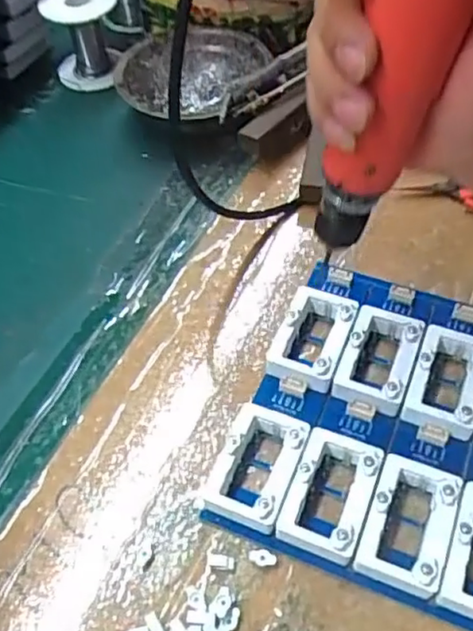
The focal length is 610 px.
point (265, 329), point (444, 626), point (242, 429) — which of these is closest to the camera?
point (444, 626)

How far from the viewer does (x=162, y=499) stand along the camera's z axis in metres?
0.329

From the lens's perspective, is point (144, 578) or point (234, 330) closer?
point (144, 578)

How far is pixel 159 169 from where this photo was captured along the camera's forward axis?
0.495 metres

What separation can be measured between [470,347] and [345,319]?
75 millimetres

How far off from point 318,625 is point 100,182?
363 mm

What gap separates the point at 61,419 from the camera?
1.203ft

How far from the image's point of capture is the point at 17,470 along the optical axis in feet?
1.135

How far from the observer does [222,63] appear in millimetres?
552

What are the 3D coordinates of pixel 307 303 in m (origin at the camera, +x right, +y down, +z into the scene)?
(0.044, -0.007, 0.385)

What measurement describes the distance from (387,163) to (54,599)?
26.5 cm

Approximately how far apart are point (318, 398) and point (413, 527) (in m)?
0.087

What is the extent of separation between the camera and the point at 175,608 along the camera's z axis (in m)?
0.294

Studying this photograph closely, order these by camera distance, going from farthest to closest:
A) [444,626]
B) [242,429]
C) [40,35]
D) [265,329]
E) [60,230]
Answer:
[40,35] → [60,230] → [265,329] → [242,429] → [444,626]

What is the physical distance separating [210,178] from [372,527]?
297 mm

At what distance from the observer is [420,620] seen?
0.944ft

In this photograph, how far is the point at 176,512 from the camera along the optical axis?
1.066 ft

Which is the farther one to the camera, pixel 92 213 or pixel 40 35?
pixel 40 35

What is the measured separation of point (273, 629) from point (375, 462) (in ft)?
0.318

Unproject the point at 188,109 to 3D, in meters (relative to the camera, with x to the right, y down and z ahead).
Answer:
(-0.040, -0.170, 0.514)

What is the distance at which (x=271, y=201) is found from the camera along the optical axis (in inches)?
18.70

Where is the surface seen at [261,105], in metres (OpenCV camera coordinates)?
(0.019, -0.159, 0.474)

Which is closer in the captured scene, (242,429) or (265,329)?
(242,429)
